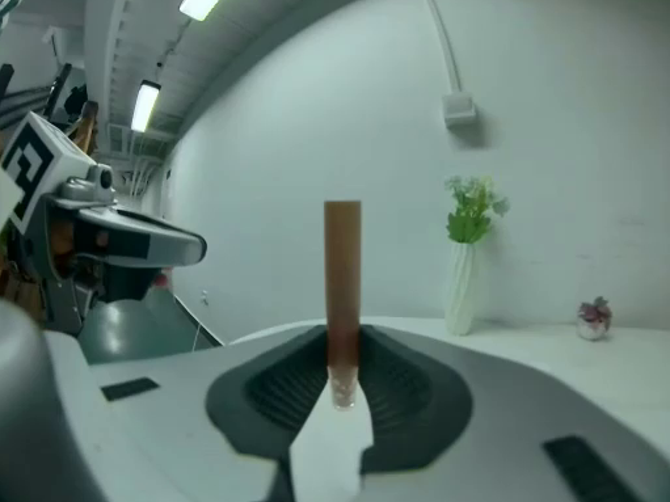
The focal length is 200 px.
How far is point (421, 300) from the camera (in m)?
0.53
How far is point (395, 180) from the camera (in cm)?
59.2
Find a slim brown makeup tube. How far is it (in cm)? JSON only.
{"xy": [341, 282], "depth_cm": 9.1}
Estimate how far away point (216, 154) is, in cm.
133.0
